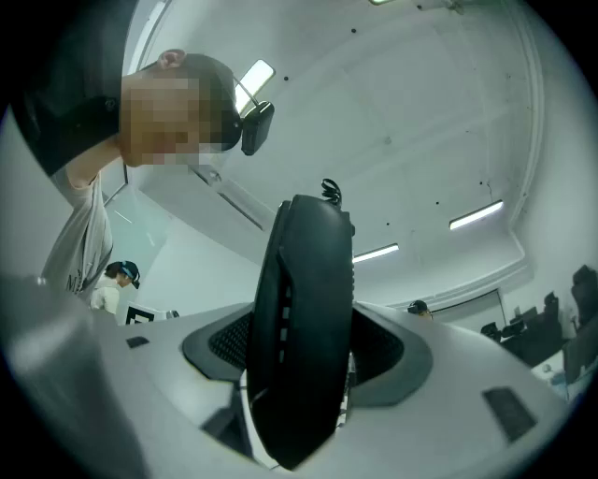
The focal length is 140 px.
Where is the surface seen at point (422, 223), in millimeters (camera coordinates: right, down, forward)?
(2595, -285, 2472)

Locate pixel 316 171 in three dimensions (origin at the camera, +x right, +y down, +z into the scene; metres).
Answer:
(0.240, -1.048, 2.160)

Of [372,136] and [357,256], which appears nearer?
[372,136]

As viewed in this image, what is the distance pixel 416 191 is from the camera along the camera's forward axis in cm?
203.6

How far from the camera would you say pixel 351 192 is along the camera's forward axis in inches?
92.09

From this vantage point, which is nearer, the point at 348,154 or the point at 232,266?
the point at 348,154

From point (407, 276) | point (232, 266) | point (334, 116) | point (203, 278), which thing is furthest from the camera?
point (407, 276)

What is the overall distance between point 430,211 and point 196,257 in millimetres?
4304

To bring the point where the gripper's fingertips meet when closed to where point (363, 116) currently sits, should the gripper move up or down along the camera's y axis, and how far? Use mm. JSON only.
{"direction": "up", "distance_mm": 1601}

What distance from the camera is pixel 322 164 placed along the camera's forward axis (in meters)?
2.047

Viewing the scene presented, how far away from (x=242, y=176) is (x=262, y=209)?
2.691 ft

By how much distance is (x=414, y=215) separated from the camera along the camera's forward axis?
240.6 cm

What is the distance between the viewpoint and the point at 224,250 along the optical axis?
7.624 feet

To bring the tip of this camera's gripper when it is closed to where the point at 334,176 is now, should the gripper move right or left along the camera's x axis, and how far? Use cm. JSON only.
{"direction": "right", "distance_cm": 55.4}

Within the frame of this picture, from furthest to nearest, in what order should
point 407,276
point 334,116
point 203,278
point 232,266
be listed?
point 407,276, point 232,266, point 203,278, point 334,116

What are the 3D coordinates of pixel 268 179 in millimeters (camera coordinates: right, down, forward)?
(-588, -1026, 2391)

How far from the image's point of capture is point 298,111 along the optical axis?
1504 mm

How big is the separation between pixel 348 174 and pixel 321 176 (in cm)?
44.0

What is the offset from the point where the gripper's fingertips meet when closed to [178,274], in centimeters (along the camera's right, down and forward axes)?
(-169.4, 47.6, 145.8)

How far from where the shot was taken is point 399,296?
2.924 m

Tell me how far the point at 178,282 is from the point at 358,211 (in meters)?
3.205

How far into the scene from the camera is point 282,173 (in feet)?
7.456

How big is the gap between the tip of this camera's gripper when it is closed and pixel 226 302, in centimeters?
240.4

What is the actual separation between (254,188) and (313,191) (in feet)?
3.726

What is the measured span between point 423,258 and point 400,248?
0.685m

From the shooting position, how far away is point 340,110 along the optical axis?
1.419 m
